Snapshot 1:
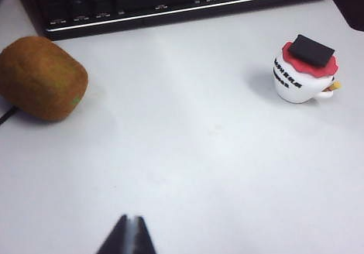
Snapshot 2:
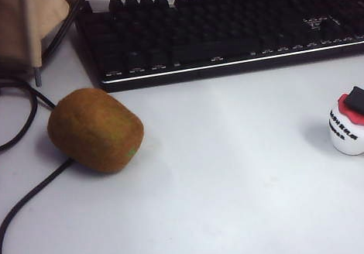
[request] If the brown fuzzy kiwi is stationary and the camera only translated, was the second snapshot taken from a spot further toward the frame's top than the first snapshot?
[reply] Yes
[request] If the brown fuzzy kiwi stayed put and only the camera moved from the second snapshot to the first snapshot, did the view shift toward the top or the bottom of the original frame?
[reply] The bottom
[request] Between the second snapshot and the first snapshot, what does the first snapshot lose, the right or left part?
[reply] Left
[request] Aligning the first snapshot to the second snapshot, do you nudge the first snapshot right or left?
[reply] Right
